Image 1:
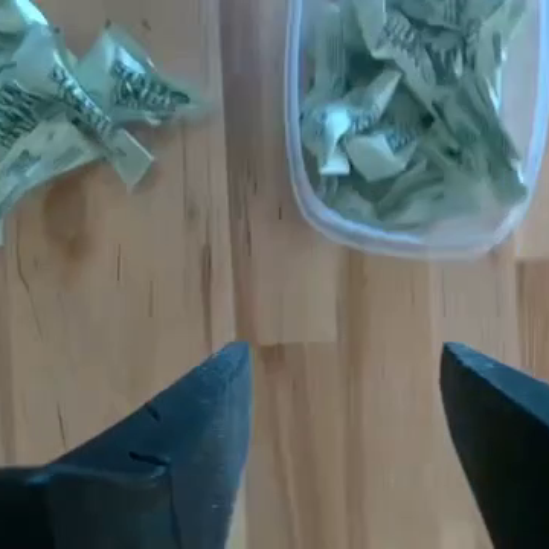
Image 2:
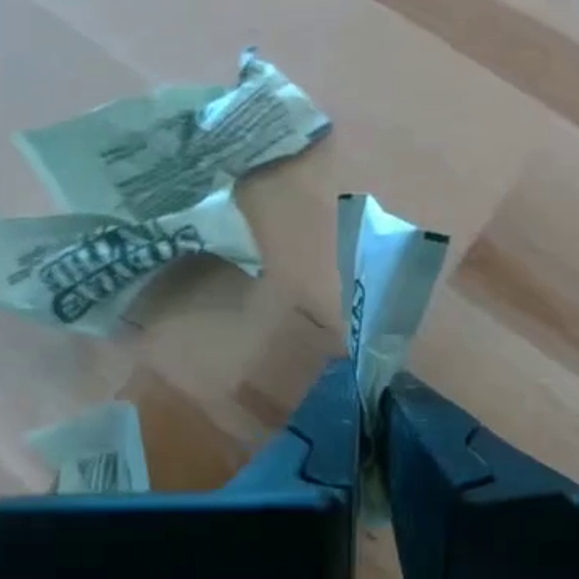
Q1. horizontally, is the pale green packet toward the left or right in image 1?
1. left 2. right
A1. 1. left

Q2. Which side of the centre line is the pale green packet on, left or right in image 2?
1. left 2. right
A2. 1. left

